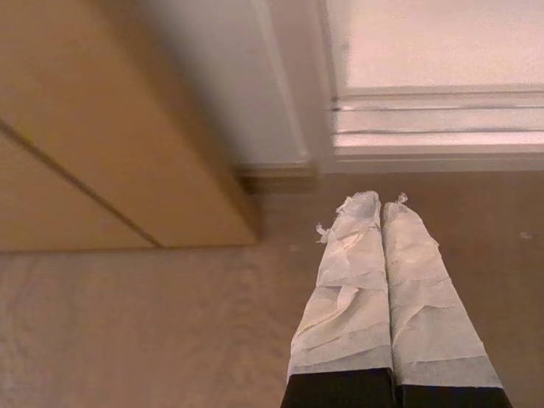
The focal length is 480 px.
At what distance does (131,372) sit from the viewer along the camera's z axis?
715 mm

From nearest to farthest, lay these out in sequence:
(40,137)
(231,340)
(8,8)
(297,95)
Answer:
(8,8)
(40,137)
(297,95)
(231,340)

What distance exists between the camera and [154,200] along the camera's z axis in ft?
1.961

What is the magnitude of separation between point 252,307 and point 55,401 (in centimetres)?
31.6

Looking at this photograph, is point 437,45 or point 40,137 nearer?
point 40,137

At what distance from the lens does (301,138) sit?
0.680 m

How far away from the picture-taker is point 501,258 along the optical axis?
2.191 ft

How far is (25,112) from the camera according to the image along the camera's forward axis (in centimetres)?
43.7

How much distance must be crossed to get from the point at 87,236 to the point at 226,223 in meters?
0.217

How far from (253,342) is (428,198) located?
34.4 cm

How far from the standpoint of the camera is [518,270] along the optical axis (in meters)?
0.656

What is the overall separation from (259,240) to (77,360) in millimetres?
325

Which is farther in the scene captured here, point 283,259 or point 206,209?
point 283,259

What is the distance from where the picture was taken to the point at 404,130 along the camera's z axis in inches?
27.85

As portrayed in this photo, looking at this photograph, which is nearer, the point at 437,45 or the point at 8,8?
the point at 8,8

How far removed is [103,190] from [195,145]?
15.3cm

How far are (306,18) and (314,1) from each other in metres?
0.020

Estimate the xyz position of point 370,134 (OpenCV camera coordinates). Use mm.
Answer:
(149, -104, 718)

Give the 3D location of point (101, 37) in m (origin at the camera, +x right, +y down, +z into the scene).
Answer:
(-0.113, -0.112, 0.346)

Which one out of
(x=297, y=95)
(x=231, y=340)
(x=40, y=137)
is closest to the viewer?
(x=40, y=137)

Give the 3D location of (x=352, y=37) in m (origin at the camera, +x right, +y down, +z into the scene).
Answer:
(0.132, -0.269, 0.778)

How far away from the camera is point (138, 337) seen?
2.408 ft

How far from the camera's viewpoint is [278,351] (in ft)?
2.235
